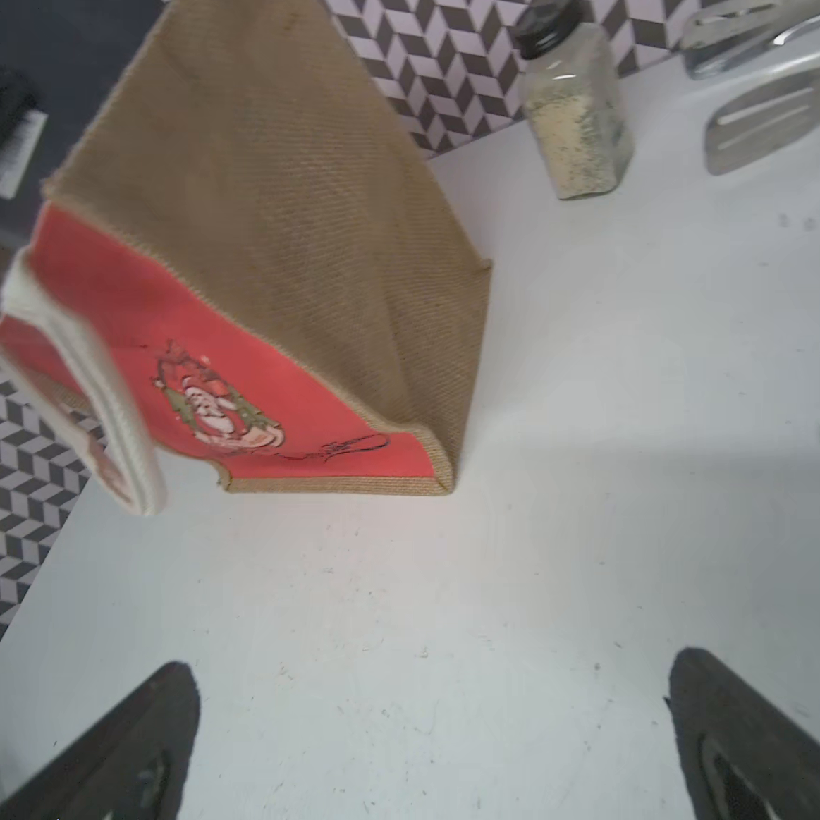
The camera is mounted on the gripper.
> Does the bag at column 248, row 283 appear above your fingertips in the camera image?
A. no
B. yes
B
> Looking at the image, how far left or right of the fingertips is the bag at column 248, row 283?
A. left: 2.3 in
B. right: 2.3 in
A
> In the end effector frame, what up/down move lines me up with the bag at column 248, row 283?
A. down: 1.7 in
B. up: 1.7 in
B
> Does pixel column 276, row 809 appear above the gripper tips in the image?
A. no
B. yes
A
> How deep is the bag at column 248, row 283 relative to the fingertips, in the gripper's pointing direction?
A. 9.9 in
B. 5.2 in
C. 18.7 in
B
